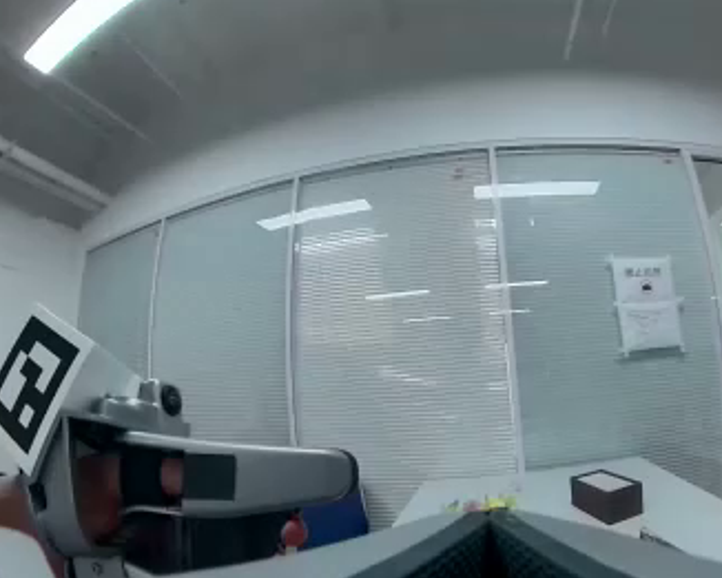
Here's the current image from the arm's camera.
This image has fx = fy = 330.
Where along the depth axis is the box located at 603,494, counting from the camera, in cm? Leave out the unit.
59.8

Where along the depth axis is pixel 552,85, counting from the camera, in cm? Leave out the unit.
164.9

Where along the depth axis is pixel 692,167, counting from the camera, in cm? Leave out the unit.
122.0

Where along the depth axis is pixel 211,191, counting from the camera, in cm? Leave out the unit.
229.4

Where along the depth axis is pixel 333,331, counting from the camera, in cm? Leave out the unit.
170.6

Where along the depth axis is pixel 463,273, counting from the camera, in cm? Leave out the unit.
153.5

